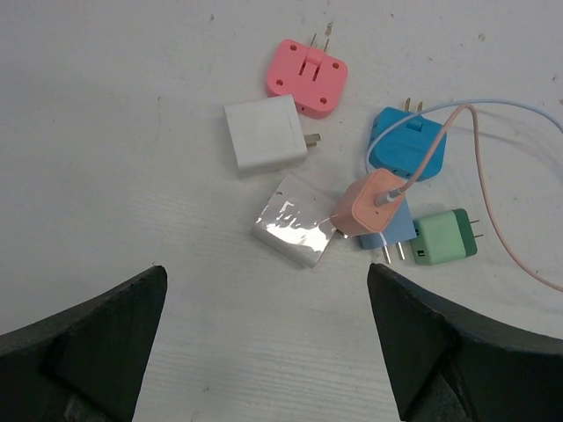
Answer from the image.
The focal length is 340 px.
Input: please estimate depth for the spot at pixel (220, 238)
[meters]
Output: 0.274 m.
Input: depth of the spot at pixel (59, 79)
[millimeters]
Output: 272 mm.
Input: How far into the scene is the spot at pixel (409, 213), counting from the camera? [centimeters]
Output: 27.7 cm.
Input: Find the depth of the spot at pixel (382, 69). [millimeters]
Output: 322 mm.
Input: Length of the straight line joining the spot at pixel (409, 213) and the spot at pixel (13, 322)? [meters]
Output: 0.305 m.
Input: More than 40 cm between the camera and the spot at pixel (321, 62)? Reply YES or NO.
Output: NO.
